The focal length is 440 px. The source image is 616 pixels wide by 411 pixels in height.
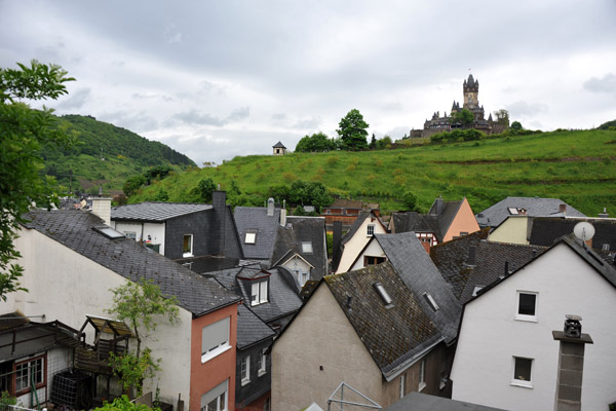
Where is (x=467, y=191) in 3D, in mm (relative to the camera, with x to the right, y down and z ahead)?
(28338, -2460, 77312)

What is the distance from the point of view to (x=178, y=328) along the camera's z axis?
1319cm

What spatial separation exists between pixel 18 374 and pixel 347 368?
962cm

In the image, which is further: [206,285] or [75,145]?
[206,285]

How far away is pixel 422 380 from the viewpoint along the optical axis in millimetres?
16625

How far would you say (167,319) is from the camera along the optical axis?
13297 millimetres

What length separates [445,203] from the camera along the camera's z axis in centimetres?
5512

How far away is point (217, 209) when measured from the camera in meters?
27.8

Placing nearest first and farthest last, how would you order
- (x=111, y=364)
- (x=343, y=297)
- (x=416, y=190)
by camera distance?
(x=111, y=364) < (x=343, y=297) < (x=416, y=190)

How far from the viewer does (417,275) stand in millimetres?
20344

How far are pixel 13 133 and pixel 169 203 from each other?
2368cm

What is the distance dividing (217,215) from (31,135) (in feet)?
71.1

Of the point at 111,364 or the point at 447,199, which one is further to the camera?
the point at 447,199

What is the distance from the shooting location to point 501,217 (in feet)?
186

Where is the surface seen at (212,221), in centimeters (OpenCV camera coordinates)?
(-606, 100, 2748)

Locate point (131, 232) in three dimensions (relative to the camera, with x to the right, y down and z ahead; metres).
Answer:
(-10.13, 1.56, 25.05)

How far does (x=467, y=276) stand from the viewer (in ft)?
76.2

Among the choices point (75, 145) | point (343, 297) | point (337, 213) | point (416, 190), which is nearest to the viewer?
point (75, 145)

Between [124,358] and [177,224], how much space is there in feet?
42.3

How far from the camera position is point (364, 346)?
1405 cm

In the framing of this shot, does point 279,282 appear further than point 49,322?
Yes

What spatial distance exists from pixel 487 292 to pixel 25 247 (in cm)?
1569

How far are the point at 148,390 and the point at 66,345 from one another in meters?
2.83
